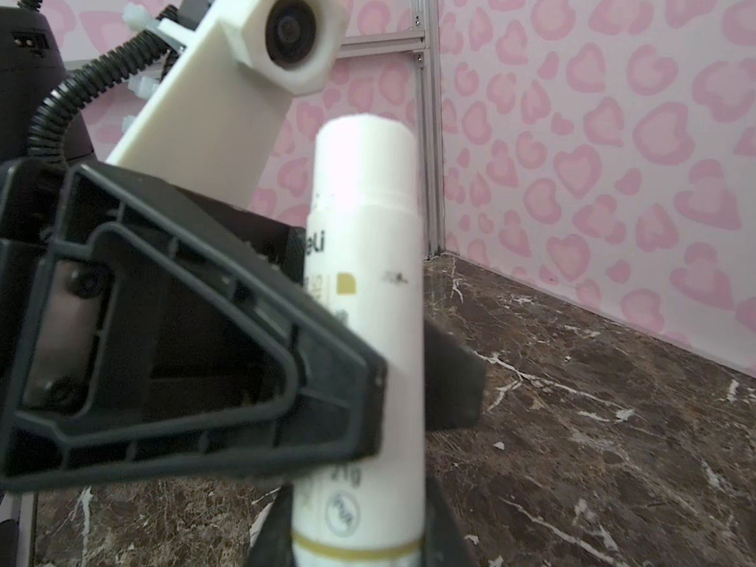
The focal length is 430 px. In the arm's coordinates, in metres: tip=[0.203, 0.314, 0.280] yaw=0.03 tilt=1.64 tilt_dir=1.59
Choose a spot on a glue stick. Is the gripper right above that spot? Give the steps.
Glue stick: pixel (367, 242)
Where the gripper would land: (348, 475)
Error right in the picture: about 0.010 m
Error up in the picture: about 0.006 m
Picture right, in the arm's axes = (cos(yaw), sin(yaw)) = (cos(0.03), sin(0.03)) = (1.000, 0.030)
Picture up, in the arm's axes = (-sin(yaw), cos(yaw)) = (-0.030, 1.000)
Move = error right * picture right + error up * picture up = 0.010 * (1.000, 0.030) + 0.006 * (-0.030, 1.000) = (0.010, 0.006) m
Target = tip + move = (0.203, 0.314) + (0.010, 0.006) = (0.213, 0.320) m
Length of the move = sqrt(0.010^2 + 0.006^2) = 0.012 m
Lined up (within 0.02 m)? 0.012 < 0.02, so yes
